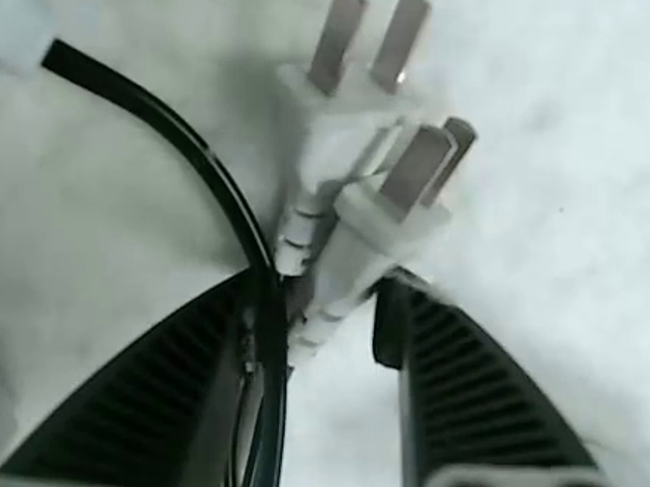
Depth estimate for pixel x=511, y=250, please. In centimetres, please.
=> Depth: 12.3 centimetres.
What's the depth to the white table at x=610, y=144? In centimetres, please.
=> Roughly 11.5 centimetres from the viewpoint.
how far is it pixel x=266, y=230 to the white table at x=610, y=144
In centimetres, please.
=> Straight line: 6.2 centimetres.
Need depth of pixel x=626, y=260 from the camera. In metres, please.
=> Close to 0.124 metres.
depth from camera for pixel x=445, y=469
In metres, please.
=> About 0.084 metres.
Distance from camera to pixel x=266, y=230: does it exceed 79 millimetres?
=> yes
